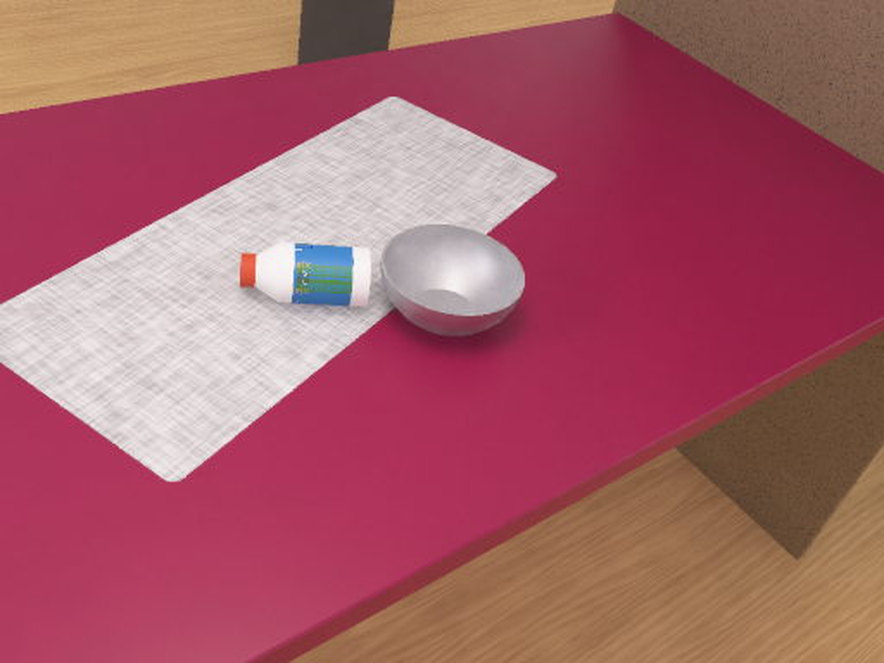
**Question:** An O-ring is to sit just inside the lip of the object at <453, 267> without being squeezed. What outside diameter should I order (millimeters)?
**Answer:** 123 millimeters

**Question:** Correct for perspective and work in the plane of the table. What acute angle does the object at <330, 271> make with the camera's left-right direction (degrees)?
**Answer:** 7°

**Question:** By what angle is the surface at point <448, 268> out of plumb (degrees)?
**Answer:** 42°

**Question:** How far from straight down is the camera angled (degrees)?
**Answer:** 49°

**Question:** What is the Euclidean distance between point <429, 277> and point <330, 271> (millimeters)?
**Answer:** 111 millimeters

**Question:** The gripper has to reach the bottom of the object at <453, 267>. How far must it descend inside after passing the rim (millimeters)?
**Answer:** 50 millimeters

